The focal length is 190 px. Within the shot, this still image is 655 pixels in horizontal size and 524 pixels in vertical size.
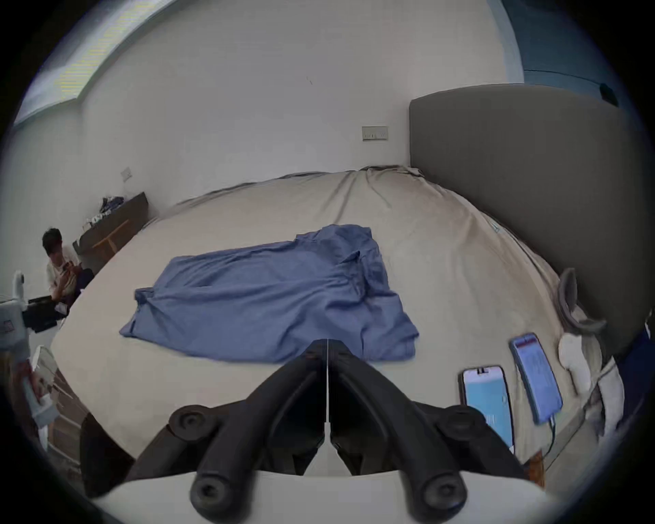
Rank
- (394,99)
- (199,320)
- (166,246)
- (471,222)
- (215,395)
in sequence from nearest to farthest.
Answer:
1. (215,395)
2. (199,320)
3. (471,222)
4. (166,246)
5. (394,99)

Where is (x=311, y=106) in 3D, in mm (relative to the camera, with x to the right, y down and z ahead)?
(-100, -1001, 983)

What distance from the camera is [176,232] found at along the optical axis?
0.749 metres

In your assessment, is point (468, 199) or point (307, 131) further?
point (307, 131)

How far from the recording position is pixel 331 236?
42.9 centimetres

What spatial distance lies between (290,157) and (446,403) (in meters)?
1.422

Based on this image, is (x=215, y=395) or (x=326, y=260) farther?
(x=326, y=260)

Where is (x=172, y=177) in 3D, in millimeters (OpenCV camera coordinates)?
(-1277, -705, 1168)

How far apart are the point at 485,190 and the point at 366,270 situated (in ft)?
2.017

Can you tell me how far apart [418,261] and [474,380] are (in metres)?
0.275

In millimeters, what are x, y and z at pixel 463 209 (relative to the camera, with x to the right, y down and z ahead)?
(516, -199, 603)

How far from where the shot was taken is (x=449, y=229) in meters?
0.499

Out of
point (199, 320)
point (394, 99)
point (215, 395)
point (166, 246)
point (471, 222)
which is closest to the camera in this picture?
point (215, 395)

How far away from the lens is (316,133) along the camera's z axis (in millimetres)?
1101

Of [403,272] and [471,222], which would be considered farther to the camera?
[471,222]

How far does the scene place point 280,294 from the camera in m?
0.358

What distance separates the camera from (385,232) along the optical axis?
1.706ft

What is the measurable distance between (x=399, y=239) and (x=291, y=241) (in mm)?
283

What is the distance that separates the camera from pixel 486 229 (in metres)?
0.475

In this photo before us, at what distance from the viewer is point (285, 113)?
1.000m

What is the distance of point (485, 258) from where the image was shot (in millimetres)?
379

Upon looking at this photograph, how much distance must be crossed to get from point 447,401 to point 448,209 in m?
0.648

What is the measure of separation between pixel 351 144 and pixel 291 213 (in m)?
0.818
